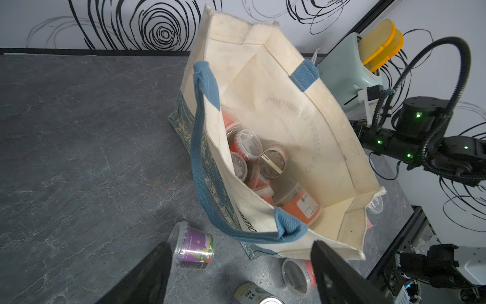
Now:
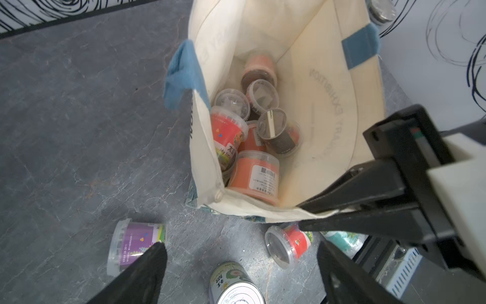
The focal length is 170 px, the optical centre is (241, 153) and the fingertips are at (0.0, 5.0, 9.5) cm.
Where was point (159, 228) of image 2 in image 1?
[209, 236]
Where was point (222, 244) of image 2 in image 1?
[247, 263]
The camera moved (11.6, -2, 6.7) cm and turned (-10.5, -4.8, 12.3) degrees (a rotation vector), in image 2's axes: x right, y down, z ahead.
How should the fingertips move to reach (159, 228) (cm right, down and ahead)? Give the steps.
Match in image 1: (209, 236)
Lens distortion: small
Without the rotation = (209, 236) rotated by (10.5, 4.8, -12.3) degrees = (239, 203)
Disparity in x = 239 - 159 = 80 px
Pixels from centre = 239 - 241 = -2 px
Depth = (focal length × move right - pixels from centre × move ahead) / disparity = (170 × 11.6 - (-2) × 6.7) / 80 = (1972 - (-13.4)) / 80 = 1985.4 / 80 = 24.8 cm
Right of the camera ≈ -11.9 cm
Down from the camera ≈ 10.2 cm
Offset = (right, down, depth) - fingertips = (-11.9, 10.2, 24.8) - (0.0, 5.0, 9.5) = (-11.9, 5.2, 15.3) cm
Between the fingers? no
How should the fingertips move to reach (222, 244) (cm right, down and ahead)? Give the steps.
Match in image 1: (247, 263)
Lens distortion: small
Without the rotation = (247, 263) rotated by (10.5, 4.8, -12.3) degrees = (278, 219)
Disparity in x = 278 - 222 = 56 px
Pixels from centre = 278 - 241 = 37 px
Depth = (focal length × move right - pixels from centre × move ahead) / disparity = (170 × 11.6 - 37 × 6.7) / 56 = (1972 - 247.9) / 56 = 1724.1 / 56 = 30.8 cm
Right of the camera ≈ -3.4 cm
Down from the camera ≈ 15.3 cm
Offset = (right, down, depth) - fingertips = (-3.4, 15.3, 30.8) - (0.0, 5.0, 9.5) = (-3.4, 10.3, 21.3) cm
Between the fingers? no
